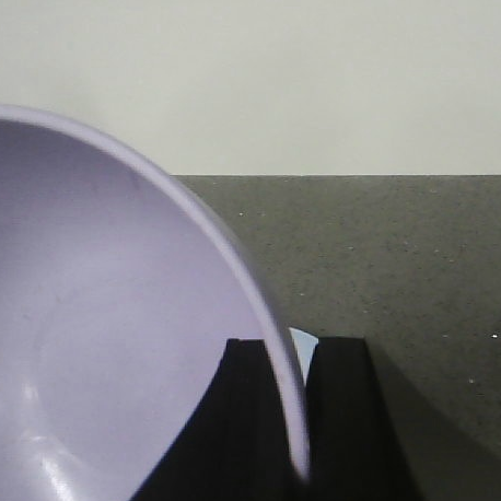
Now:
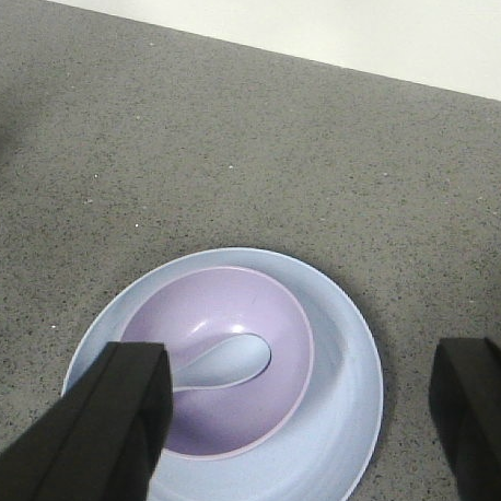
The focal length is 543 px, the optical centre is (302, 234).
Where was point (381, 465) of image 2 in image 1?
hidden
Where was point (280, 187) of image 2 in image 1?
hidden
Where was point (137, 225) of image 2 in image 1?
hidden
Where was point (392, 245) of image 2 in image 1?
[366, 303]
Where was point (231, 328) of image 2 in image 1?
hidden
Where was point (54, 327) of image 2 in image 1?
hidden
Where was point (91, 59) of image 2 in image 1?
hidden
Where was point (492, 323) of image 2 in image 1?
[467, 349]
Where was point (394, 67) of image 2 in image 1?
[344, 166]
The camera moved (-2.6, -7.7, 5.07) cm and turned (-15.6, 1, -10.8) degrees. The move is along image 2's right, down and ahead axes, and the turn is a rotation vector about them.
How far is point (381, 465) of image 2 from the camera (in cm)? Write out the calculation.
Same point in image 1: hidden, so can't triangulate
Estimated depth ≈ 37.4 cm
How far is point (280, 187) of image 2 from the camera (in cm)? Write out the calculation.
Same point in image 1: hidden, so can't triangulate
Estimated depth ≈ 52.2 cm
